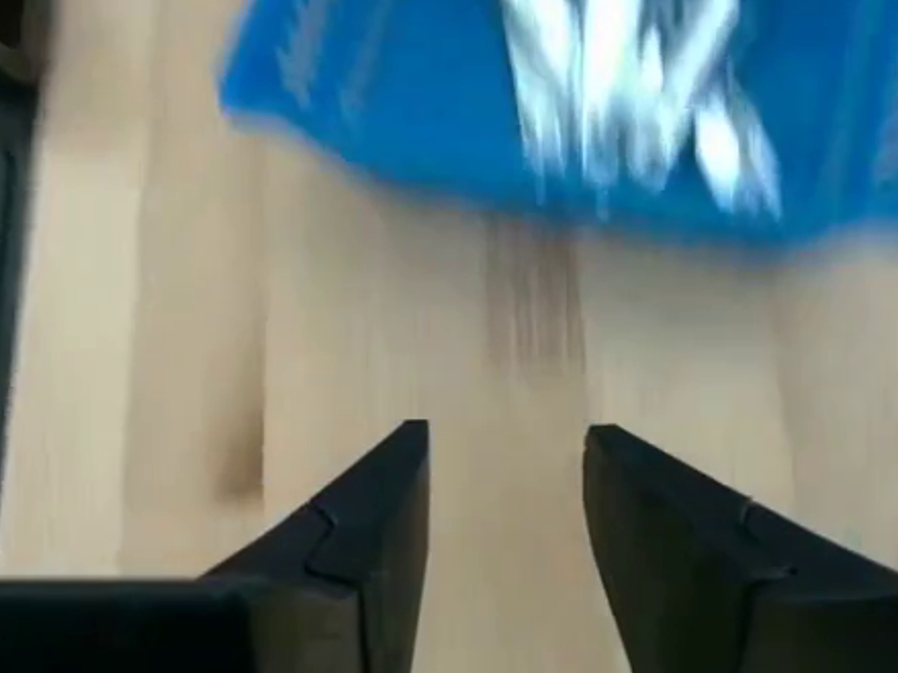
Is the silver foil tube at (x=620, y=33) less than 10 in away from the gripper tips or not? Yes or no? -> Yes
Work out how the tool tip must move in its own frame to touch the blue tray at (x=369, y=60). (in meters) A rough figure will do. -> Left 0.03 m, up 0.06 m, forward 0.12 m
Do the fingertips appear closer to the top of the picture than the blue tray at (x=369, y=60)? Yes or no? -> No
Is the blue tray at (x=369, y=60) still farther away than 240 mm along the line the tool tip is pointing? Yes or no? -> No
